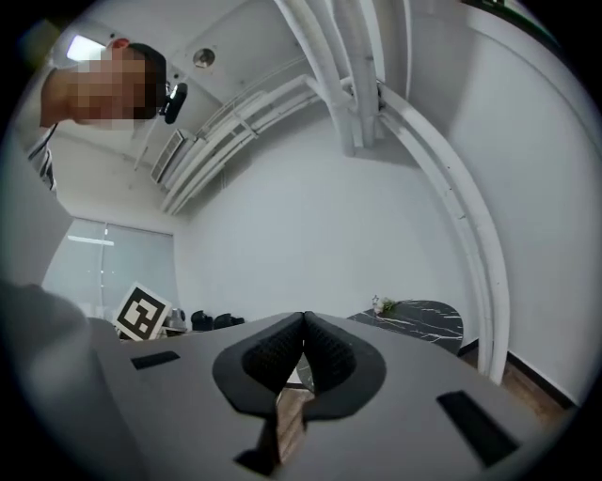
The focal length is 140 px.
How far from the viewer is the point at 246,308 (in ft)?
4.65

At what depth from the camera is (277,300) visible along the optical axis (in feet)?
4.23

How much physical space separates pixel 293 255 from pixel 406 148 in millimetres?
1482

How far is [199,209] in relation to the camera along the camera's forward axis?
2.17 meters

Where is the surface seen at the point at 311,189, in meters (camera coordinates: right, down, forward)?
(0.078, -0.524, 1.333)

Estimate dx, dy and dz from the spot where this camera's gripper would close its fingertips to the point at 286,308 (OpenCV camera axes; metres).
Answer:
(-0.153, 0.553, 1.133)

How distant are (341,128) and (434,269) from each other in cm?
129.4

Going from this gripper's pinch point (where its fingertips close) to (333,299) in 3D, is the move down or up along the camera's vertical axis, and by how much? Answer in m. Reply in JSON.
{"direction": "down", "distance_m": 0.401}

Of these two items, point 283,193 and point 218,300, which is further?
point 218,300

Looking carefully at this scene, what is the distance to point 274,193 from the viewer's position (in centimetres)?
150.9

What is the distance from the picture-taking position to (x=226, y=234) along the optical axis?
5.690 ft

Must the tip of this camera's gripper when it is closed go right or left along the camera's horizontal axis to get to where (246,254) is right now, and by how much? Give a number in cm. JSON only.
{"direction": "left", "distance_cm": 62.8}

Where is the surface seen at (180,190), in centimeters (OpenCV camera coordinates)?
(-198.5, -85.0, 178.6)

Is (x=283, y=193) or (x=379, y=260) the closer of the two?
(x=379, y=260)

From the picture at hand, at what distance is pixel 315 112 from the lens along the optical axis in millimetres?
1516

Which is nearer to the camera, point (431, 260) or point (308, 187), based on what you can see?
point (431, 260)

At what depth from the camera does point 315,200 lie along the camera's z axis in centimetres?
129.7

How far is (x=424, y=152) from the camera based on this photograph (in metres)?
0.61

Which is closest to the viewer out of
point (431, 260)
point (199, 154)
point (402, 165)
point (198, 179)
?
point (431, 260)

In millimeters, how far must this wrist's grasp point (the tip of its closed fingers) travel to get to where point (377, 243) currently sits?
1086

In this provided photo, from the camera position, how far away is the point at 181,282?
178.4 cm

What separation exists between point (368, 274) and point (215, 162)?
7.261ft

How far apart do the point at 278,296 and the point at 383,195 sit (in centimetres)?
128.6

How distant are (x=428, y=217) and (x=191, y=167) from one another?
268.4 cm

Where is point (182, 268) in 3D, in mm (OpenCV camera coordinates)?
(-1973, 412, 1900)

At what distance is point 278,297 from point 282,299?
4.3 cm

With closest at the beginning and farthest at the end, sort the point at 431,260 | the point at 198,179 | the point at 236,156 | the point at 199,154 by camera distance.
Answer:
the point at 431,260 → the point at 199,154 → the point at 198,179 → the point at 236,156
